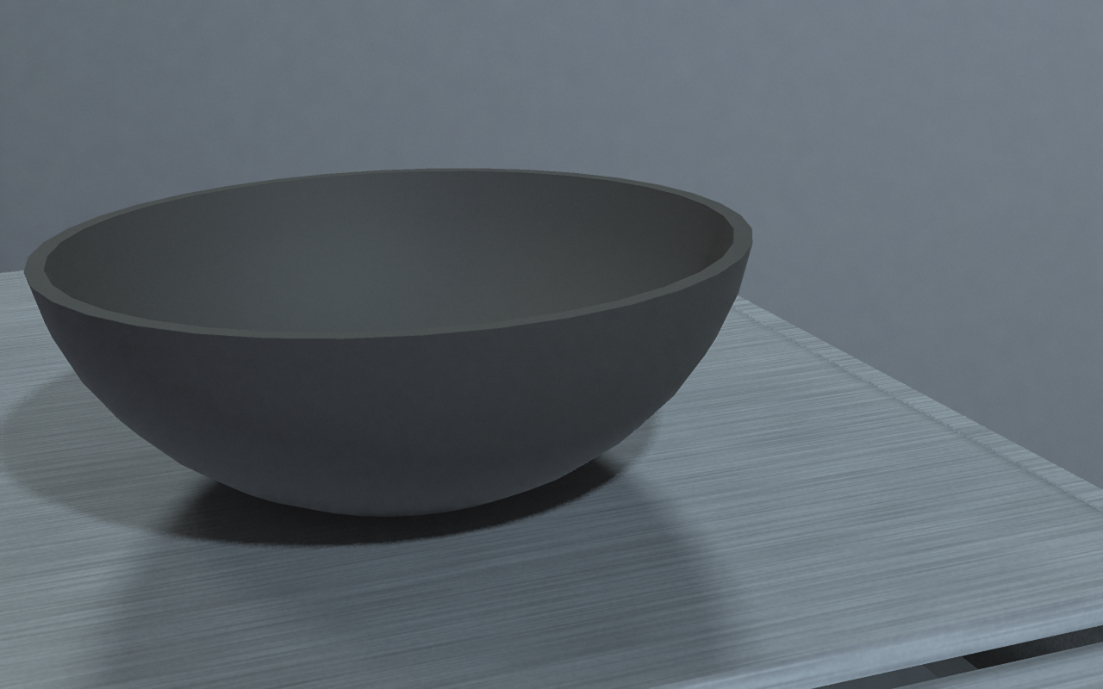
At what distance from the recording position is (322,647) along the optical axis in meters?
0.211

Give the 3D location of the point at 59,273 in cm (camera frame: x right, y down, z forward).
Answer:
(-8.1, -1.2, 26.1)

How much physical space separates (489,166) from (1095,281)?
1068 millimetres

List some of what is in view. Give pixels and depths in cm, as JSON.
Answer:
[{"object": "bowl", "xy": [388, 274], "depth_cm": 31.7}]

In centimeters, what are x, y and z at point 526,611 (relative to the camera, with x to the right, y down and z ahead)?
(-0.4, 3.7, 21.9)

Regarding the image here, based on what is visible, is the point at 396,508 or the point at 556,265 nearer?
the point at 396,508

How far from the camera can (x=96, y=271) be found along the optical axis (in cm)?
27.7

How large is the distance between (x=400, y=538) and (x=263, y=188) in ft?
0.314

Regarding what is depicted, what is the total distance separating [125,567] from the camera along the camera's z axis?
0.776 ft

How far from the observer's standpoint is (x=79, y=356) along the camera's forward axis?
0.764 feet

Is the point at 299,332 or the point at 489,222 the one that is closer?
the point at 299,332

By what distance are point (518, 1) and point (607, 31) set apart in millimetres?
176

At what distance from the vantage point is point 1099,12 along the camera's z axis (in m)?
2.379

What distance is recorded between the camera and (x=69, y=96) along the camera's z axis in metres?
3.270

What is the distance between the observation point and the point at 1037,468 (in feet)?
0.865

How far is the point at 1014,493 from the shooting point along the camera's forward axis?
255 mm

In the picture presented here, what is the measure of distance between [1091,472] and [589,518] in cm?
249.0
